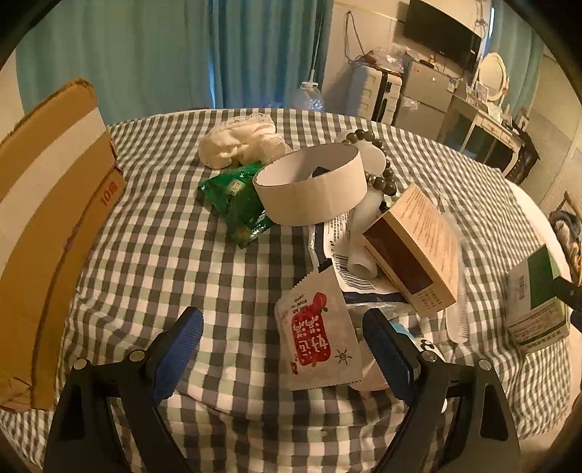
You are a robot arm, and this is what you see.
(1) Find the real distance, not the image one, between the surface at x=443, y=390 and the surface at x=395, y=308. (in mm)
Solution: 70 mm
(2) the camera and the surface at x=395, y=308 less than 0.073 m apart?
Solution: no
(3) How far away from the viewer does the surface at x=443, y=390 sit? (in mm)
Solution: 47 mm
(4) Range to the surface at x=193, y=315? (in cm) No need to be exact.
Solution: 10 cm
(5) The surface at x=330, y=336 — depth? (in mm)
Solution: 103 mm
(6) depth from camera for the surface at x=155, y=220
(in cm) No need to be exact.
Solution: 18 cm
